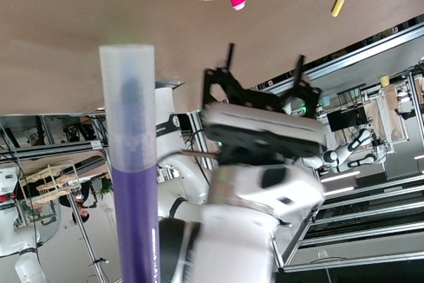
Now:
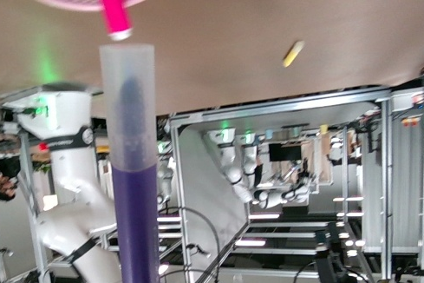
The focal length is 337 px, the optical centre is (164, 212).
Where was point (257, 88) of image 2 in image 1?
[310, 48]
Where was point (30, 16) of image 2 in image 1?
[148, 27]
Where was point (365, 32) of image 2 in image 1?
out of view
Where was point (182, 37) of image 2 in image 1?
[247, 15]
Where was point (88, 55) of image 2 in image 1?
[177, 50]
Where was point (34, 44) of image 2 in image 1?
hidden
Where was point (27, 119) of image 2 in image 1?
hidden
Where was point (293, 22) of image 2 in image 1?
out of view
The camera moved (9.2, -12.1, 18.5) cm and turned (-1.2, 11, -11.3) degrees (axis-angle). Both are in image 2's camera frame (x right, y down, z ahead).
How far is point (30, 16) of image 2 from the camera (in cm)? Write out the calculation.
In image 1: (148, 27)
Lens distortion: small
With the camera's turn undone = (148, 27) rotated by (1.2, -11, 11.3) degrees = (121, 8)
Parallax in x = 121 - 30 = 91 px
Pixels from centre = 121 - 164 = -43 px
Depth = (focal length * move right - pixels from centre * move ahead) / parallax = (337 * 9.2 - (-43) * 18.5) / 91 = (3100.4 - (-795.5)) / 91 = 3895.9 / 91 = 42.8 cm
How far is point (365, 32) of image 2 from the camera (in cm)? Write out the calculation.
In image 1: out of view, so can't triangulate
Depth ≈ 63.2 cm
